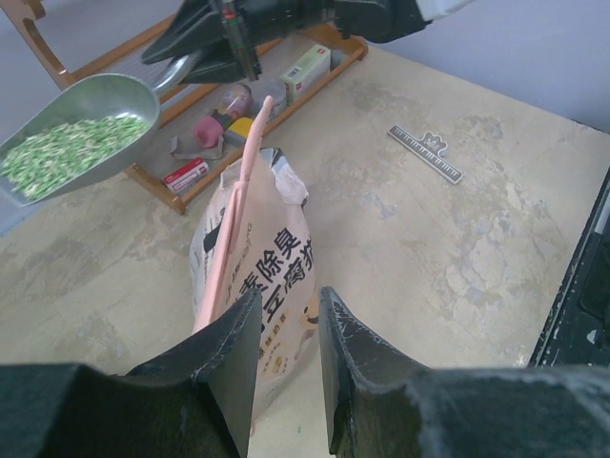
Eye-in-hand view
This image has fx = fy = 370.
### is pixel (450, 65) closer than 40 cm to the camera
No.

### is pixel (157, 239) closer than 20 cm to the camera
No.

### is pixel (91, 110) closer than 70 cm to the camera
Yes.

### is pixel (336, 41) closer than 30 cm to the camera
No.

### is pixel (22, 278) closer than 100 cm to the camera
Yes.

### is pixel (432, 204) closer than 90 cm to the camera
Yes.

